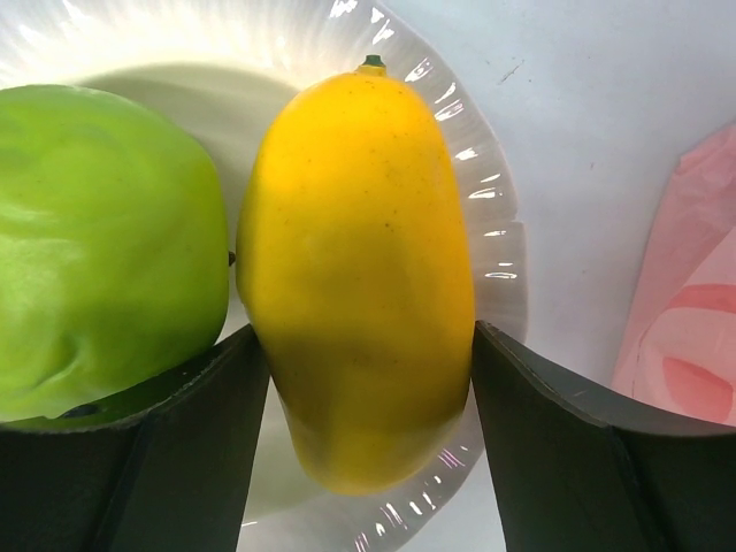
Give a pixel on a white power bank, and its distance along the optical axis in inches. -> I don't see any white power bank in this image.
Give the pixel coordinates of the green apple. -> (105,242)
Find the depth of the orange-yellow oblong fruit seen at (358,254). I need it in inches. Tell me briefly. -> About 4.2 inches.
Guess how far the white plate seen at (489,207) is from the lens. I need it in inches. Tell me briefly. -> Around 7.4 inches.
